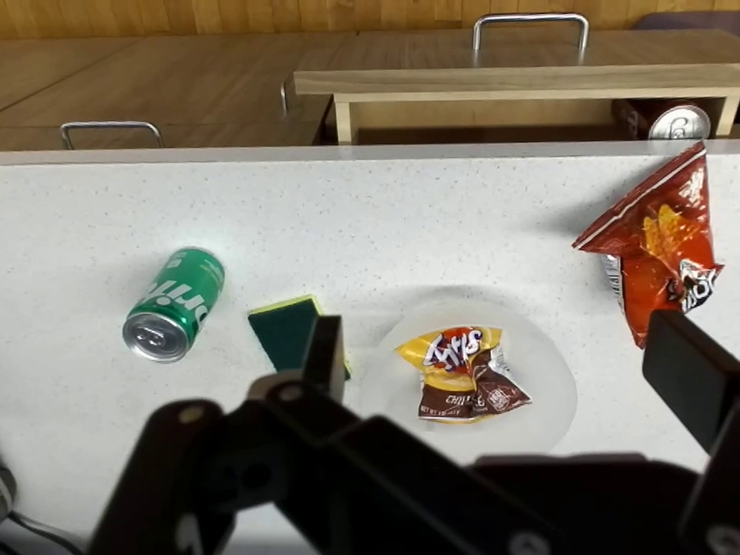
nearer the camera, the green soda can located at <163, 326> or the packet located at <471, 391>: green soda can
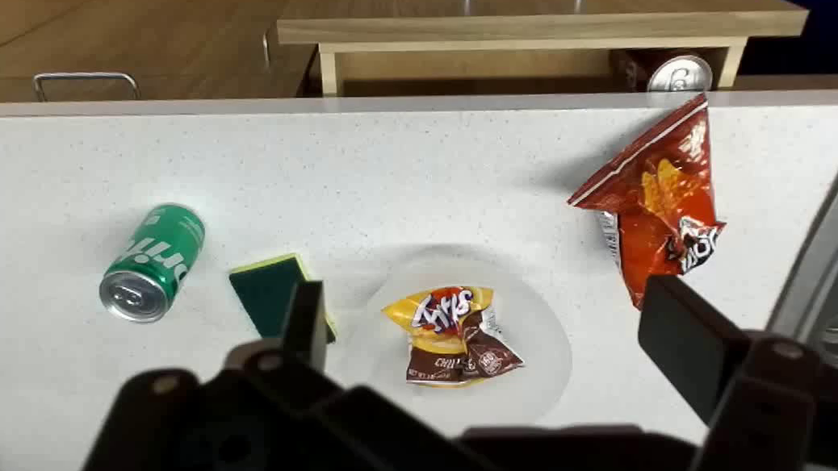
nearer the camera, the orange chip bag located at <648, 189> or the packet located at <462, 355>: orange chip bag
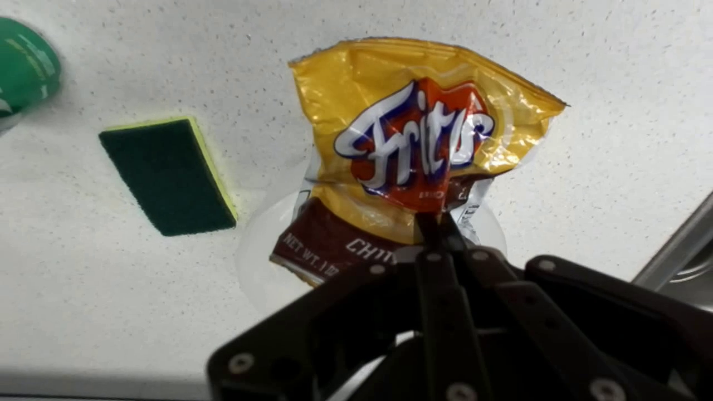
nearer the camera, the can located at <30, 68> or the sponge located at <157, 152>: can
